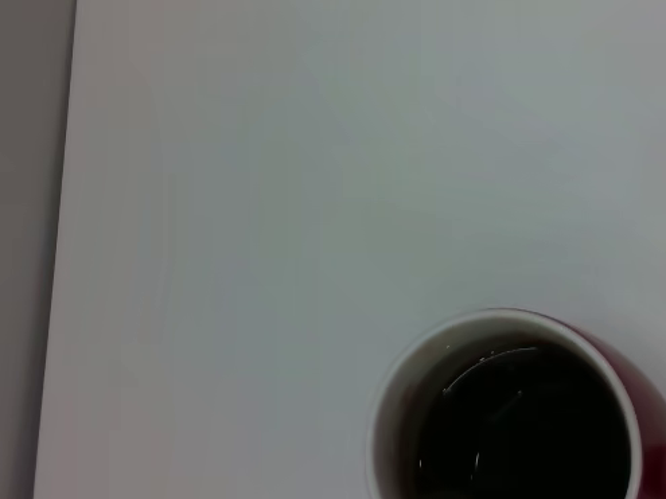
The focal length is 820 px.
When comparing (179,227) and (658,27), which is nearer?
(658,27)

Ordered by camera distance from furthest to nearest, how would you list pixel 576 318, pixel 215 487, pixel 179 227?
pixel 179 227
pixel 215 487
pixel 576 318

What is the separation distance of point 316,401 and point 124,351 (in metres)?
0.11

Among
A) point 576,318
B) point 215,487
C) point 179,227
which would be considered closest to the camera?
point 576,318

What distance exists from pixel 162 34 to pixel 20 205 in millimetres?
127

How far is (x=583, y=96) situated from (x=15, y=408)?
314mm

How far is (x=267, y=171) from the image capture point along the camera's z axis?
0.41 m

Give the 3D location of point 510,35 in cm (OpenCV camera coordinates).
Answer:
(8.0, -9.7, 37.3)

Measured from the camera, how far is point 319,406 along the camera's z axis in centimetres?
35.6

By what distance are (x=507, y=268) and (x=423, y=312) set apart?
40 millimetres

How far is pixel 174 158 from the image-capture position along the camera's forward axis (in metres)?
0.44

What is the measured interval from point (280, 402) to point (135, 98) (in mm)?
208

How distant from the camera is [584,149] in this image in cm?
34.0

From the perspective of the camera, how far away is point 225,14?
45.8 centimetres

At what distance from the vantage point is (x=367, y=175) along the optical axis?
0.38 meters

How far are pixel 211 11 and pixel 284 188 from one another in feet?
0.43

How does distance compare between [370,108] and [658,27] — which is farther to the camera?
[370,108]

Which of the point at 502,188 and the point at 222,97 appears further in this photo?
the point at 222,97

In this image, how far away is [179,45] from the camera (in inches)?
18.40

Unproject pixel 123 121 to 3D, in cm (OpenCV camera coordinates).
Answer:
(-12.0, -7.3, 46.8)

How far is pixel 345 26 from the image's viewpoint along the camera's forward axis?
0.42 m

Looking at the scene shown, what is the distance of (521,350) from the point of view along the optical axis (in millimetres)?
276

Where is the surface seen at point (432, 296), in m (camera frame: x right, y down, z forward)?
(0.042, 0.020, 0.349)
